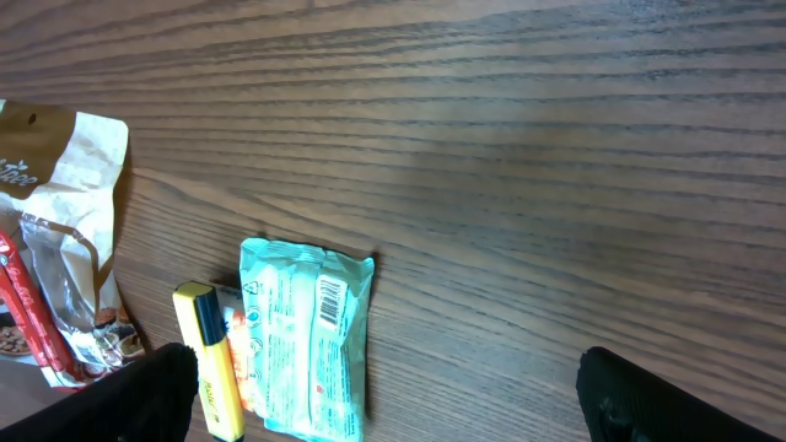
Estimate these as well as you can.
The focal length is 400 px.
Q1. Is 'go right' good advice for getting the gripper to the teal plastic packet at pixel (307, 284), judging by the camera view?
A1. no

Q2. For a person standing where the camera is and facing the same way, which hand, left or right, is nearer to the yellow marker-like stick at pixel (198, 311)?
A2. left

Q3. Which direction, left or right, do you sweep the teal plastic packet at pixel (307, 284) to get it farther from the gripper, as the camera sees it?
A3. left

